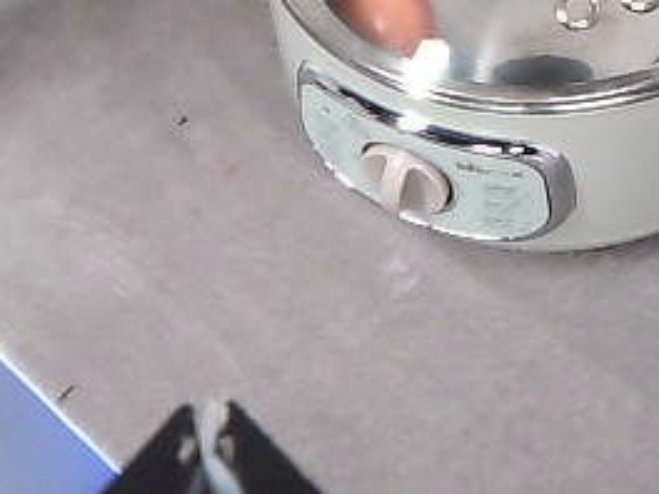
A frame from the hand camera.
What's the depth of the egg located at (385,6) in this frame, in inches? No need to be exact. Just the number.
21
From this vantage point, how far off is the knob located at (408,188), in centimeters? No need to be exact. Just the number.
46
